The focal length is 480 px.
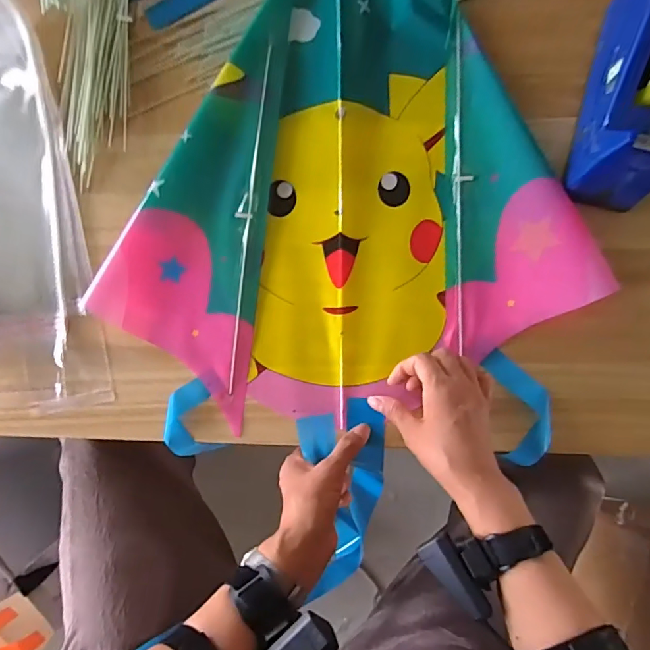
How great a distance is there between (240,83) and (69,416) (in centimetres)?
38.7

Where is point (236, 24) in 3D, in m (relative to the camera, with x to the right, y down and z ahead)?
(-0.095, -0.313, 0.578)

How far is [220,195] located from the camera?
1.719 feet

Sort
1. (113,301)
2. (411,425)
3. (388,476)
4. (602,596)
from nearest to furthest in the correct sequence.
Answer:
(411,425) → (113,301) → (602,596) → (388,476)

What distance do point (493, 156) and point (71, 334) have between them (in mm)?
474

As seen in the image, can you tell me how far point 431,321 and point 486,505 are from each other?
19.6cm

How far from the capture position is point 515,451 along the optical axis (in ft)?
1.57

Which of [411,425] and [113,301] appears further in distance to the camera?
[113,301]

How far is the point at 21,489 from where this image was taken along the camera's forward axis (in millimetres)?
921

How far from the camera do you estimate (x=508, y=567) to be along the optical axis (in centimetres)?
34.5

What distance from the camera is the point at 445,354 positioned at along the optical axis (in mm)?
460

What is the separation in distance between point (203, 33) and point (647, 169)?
465 mm

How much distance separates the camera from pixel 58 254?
0.53m

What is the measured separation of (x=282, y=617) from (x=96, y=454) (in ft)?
0.97

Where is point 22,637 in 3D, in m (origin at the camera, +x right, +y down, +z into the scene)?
(-0.478, 0.495, 0.693)

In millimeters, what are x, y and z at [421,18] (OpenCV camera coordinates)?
(101, -311, 561)

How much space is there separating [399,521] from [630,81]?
0.83 m

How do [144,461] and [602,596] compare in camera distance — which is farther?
[602,596]

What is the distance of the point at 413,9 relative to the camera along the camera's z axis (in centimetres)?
56.2

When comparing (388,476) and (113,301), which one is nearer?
(113,301)

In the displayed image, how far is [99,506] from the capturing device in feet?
1.64

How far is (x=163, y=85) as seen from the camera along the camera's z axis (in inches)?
22.34

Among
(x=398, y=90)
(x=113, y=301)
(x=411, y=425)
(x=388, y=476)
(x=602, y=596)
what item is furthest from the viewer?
(x=388, y=476)
